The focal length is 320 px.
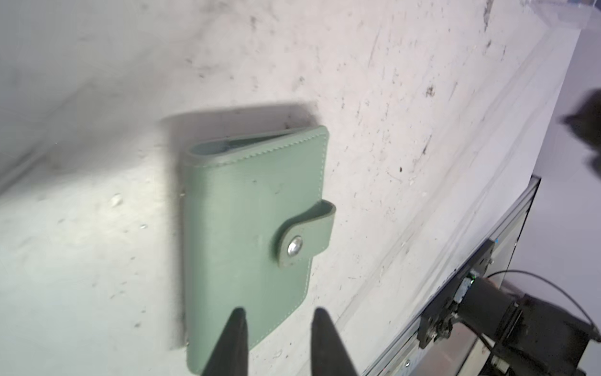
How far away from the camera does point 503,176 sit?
465 millimetres

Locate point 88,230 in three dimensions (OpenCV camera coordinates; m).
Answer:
(-0.074, 0.013, 0.111)

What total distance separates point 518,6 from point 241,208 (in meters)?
0.31

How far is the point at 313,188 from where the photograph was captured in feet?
0.54

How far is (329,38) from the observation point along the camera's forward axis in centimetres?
14.6

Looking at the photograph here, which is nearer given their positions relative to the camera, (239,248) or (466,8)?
(239,248)

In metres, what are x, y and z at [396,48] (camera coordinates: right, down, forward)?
(0.056, -0.078, 0.184)

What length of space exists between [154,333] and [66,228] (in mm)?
67

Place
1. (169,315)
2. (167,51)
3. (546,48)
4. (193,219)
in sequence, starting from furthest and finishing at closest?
(546,48) → (169,315) → (193,219) → (167,51)

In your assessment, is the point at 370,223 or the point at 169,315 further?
the point at 370,223

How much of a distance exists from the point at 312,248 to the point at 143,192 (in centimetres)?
9.4

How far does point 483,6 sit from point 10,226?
300 millimetres

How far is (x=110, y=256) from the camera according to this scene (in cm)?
12.0

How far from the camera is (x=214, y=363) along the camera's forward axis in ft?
0.25

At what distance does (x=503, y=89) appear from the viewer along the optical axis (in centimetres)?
33.3

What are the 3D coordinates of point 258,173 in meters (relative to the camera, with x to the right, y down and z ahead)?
(-0.018, -0.006, 0.134)

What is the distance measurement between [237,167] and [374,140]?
4.37 inches

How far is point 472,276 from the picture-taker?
0.51 m

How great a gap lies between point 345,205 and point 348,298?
0.302 feet

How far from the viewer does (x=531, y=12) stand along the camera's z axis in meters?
0.31

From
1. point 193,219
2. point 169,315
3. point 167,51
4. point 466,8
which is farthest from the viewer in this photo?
point 466,8

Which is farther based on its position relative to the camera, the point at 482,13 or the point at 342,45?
the point at 482,13

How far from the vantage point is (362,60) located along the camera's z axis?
16.8 centimetres
